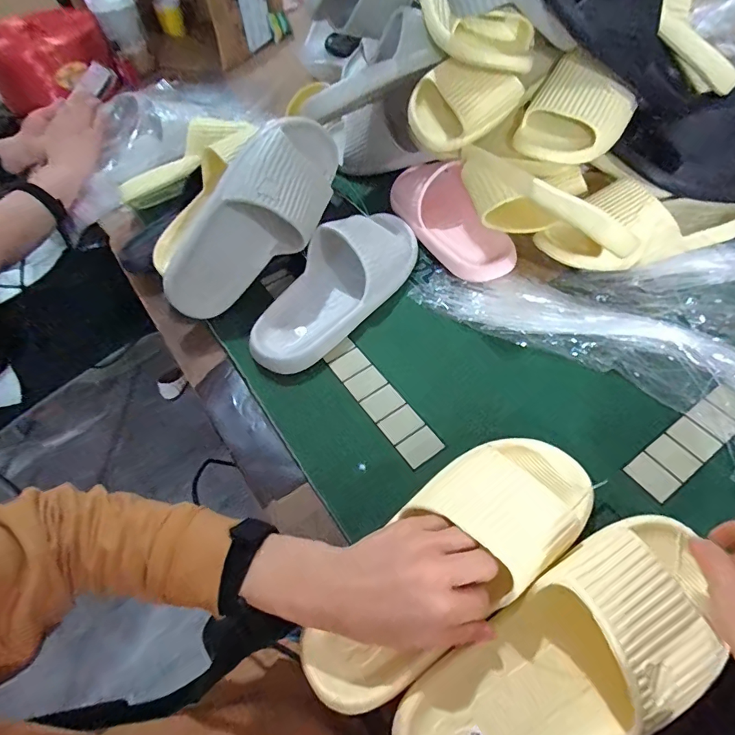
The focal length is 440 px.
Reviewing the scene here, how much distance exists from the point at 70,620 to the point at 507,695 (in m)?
0.930

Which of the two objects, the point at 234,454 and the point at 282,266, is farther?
the point at 282,266

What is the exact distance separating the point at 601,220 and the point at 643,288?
0.377 ft

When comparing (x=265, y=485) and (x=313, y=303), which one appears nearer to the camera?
(x=265, y=485)

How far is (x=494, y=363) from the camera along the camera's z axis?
48.0 cm

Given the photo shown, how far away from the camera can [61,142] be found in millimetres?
748

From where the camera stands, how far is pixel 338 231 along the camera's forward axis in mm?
520

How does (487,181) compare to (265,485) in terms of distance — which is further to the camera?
(487,181)

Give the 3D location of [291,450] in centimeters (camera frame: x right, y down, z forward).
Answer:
(-7.6, 8.3, 44.4)

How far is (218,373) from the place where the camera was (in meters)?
0.497

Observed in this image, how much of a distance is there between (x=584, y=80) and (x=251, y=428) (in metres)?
0.552

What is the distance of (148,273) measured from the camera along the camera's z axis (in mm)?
587

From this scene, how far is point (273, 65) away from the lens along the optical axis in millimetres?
997

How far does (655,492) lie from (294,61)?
0.997m

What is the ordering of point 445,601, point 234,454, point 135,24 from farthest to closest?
point 135,24 → point 234,454 → point 445,601

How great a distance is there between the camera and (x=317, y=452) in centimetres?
43.9

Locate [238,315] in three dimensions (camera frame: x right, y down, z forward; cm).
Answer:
(-15.6, -6.2, 53.4)

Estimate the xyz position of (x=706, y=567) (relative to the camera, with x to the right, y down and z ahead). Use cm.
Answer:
(21.2, 12.5, 27.7)

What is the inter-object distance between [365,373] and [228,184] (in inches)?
9.74

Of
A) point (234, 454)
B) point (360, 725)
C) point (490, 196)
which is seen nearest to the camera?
point (360, 725)

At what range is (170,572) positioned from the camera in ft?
0.982

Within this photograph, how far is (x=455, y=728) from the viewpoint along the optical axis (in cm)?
29.5

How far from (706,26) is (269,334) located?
6.894 ft
